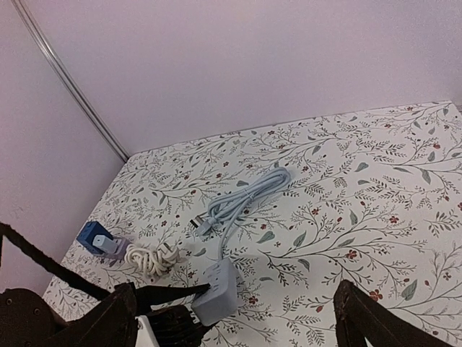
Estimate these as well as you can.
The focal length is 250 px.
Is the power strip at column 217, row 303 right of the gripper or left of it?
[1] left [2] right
[1] left
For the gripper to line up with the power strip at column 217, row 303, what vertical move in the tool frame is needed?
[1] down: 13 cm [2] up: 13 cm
[1] down: 13 cm
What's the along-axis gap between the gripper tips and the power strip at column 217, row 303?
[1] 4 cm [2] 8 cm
[2] 8 cm
